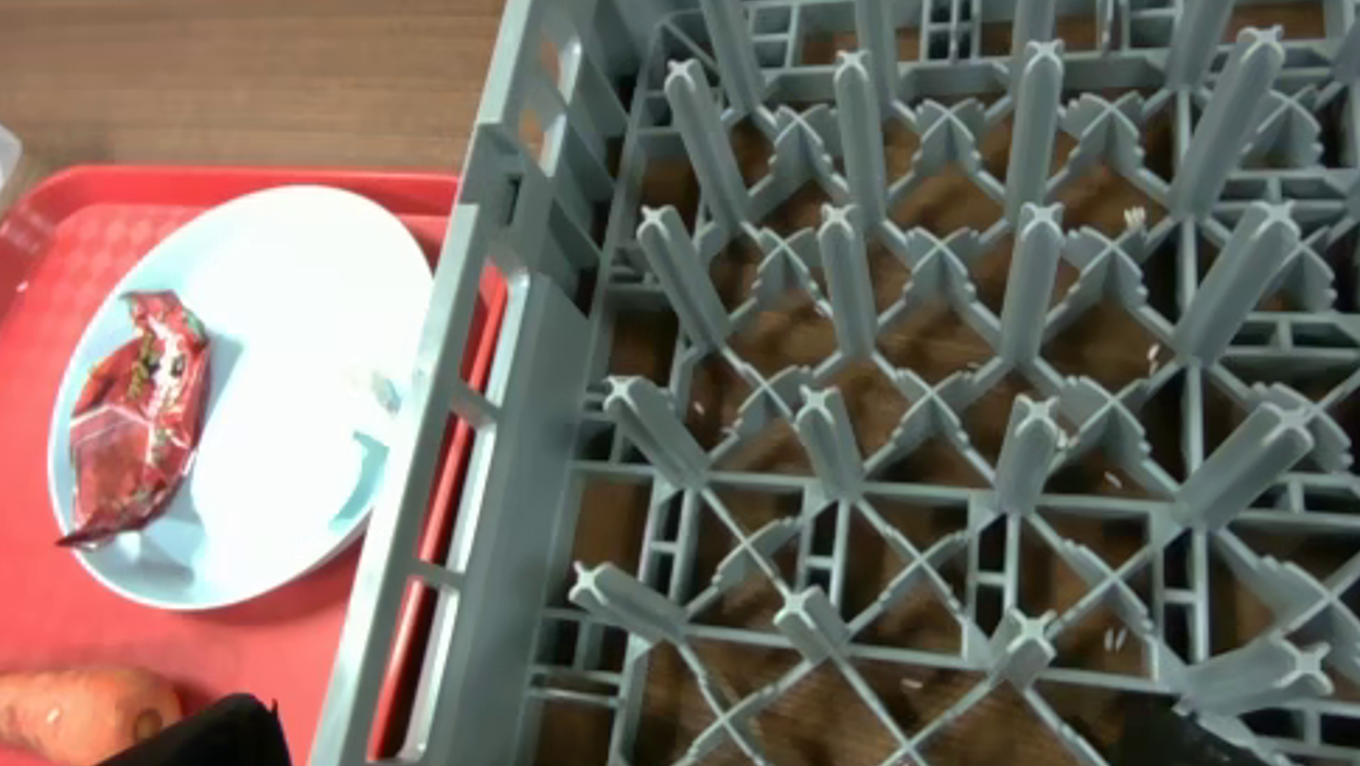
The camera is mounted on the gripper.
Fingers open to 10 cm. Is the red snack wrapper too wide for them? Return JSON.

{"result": false}

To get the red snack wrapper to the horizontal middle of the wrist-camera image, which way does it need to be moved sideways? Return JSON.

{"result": "right"}

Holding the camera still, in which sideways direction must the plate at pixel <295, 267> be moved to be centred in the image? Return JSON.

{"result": "right"}

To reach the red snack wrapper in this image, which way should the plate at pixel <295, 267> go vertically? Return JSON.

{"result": "down"}

